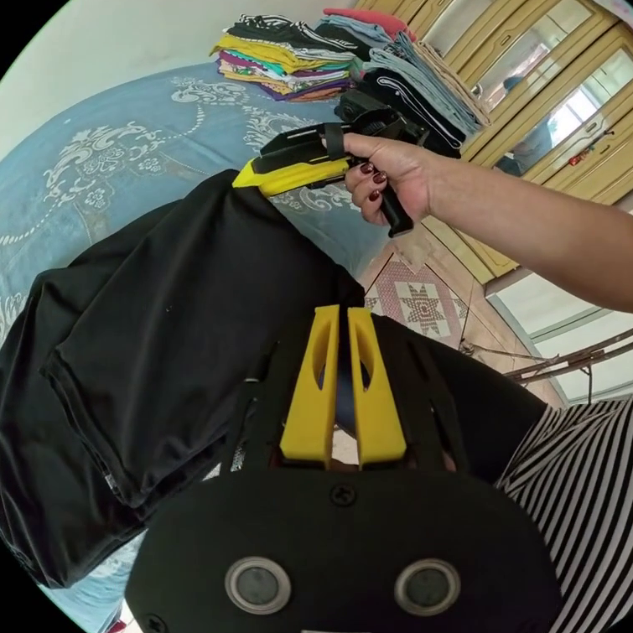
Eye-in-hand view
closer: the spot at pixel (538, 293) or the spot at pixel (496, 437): the spot at pixel (496, 437)
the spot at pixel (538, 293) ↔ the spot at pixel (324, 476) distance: 73 inches
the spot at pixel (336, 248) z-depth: 14 inches
